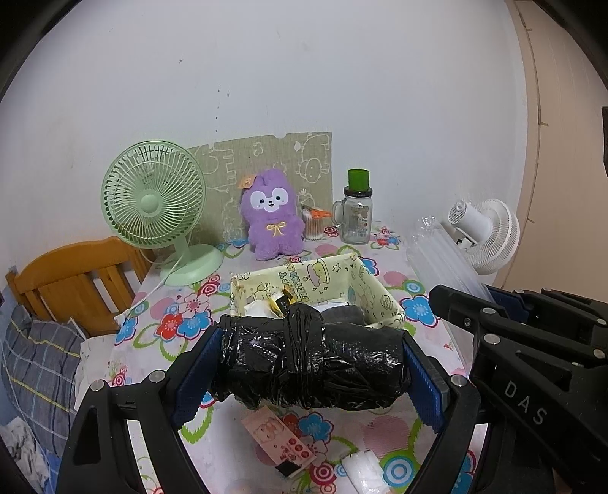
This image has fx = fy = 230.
Please report the distance between the lens and the yellow cartoon-print box at pixel (x=372, y=292). Tell me briefly.
I'd estimate 310mm.
distance camera the purple plush toy at pixel (x=271, y=216)
Tell me briefly.
525mm, roughly.
Any idea how far the yellow cartoon-print box at pixel (x=372, y=292) is from pixel (x=338, y=201)? Tell me briefly.
roughly 338mm
what depth is the green cup at pixel (x=358, y=180) at
Tell me briefly.
516mm or so.
